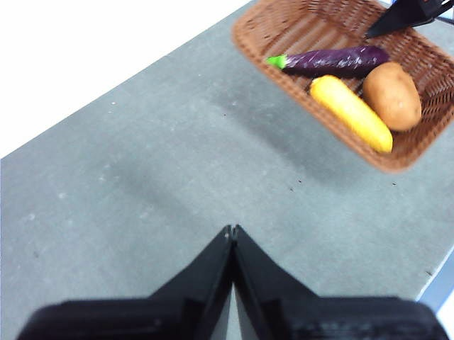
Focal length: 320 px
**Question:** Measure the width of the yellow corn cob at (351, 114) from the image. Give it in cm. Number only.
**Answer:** 3.8

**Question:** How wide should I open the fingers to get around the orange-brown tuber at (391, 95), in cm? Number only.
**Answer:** 6.4

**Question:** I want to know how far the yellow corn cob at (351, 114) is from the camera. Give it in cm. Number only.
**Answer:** 42.4

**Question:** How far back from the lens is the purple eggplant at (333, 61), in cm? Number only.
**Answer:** 46.6

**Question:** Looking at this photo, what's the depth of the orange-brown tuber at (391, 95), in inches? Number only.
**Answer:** 16.7

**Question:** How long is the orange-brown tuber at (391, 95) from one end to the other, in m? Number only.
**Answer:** 0.094

